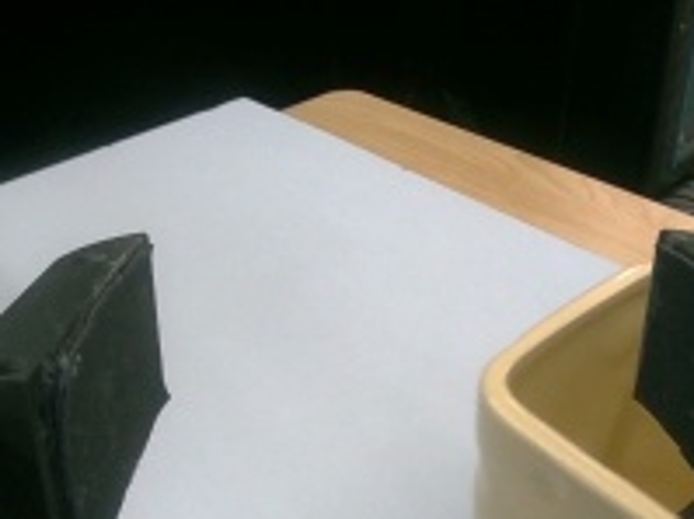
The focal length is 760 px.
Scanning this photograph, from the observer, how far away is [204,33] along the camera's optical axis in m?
1.086

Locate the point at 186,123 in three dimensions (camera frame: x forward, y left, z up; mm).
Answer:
(612, 128, 108)

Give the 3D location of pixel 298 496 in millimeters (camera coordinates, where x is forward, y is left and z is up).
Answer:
(288, 19, -92)

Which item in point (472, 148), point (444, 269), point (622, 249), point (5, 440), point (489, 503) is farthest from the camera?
point (472, 148)

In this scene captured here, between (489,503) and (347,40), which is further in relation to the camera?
(347,40)

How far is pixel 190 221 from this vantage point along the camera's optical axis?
18.97 inches

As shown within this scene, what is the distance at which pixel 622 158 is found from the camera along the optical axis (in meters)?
1.526

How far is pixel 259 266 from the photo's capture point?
0.429m

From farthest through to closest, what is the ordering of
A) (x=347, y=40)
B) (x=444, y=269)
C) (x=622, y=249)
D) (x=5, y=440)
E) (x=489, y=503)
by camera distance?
(x=347, y=40) → (x=622, y=249) → (x=444, y=269) → (x=489, y=503) → (x=5, y=440)

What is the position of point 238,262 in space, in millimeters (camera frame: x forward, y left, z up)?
(436, 62, -2)

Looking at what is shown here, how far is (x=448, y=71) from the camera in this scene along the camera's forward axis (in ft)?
5.016

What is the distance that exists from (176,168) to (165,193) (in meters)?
0.035

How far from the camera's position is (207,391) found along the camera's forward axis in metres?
0.344

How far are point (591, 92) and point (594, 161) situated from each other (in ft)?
0.482

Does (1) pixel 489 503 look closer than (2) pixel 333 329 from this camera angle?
Yes

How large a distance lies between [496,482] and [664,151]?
153.9 centimetres

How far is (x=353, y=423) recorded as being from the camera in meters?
0.319

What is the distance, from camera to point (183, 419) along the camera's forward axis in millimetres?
331

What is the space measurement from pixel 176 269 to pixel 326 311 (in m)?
0.101

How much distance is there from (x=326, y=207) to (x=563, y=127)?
1.127 meters

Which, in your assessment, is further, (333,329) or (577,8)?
(577,8)

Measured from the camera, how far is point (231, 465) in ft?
1.002

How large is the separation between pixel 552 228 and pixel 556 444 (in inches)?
12.97
